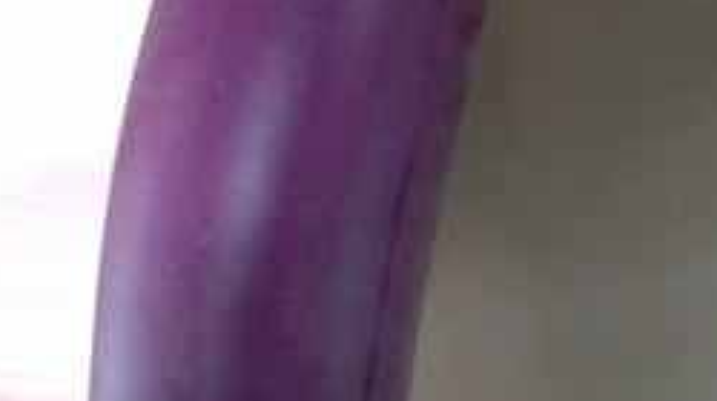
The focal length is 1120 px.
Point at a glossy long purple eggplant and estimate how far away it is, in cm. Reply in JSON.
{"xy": [293, 104], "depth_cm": 11.3}
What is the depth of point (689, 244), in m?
0.254
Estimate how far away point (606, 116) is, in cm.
24.0
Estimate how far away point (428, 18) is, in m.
0.118
